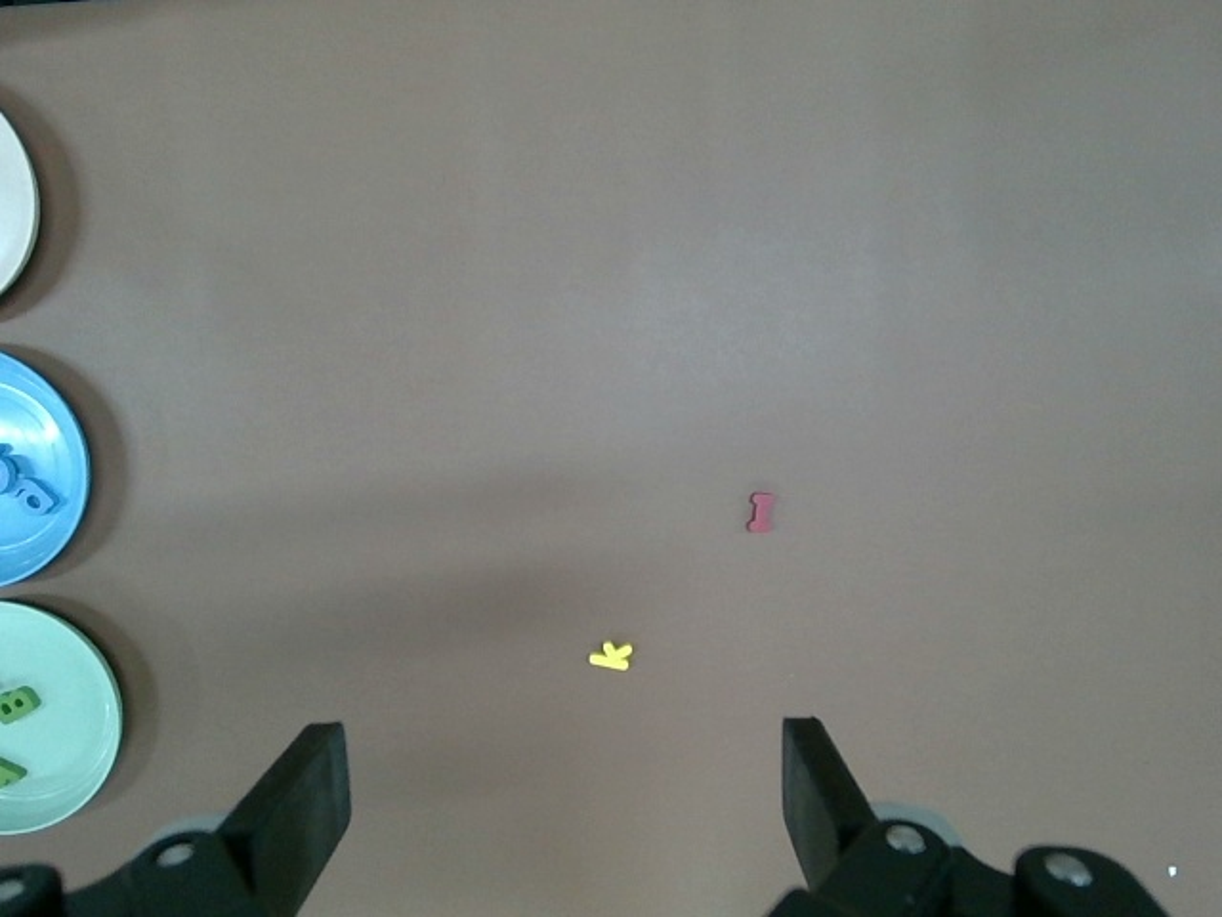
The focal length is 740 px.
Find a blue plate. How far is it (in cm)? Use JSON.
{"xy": [44, 457], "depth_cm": 59.8}
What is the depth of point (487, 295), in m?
0.593
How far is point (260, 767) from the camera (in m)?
0.634
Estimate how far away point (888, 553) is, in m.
0.616
